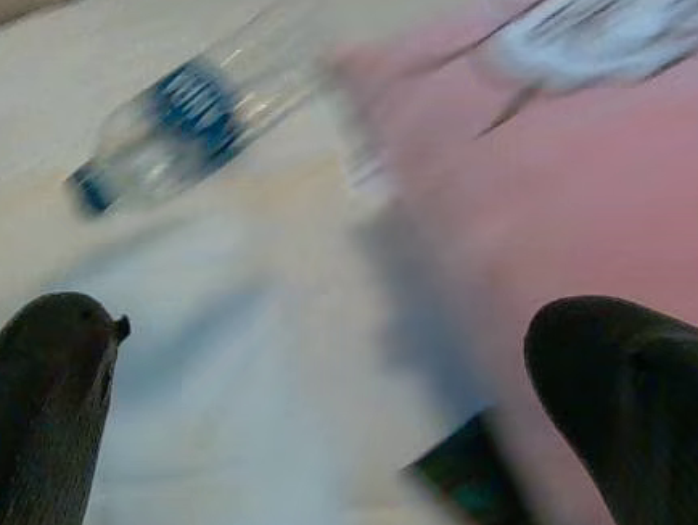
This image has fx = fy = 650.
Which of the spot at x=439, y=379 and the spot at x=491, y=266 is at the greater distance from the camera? That would be the spot at x=439, y=379.
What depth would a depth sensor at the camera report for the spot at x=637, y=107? It's 18.9 cm away.
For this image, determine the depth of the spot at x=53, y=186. Roughly 42.8 cm from the viewpoint.
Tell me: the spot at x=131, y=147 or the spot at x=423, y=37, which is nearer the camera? Looks like the spot at x=423, y=37.
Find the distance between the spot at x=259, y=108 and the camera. I'd estimate 47.0 cm.
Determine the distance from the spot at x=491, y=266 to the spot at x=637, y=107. My estimate is 5.9 cm.
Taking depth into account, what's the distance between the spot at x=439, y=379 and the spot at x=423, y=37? Straight line: 14.0 cm.
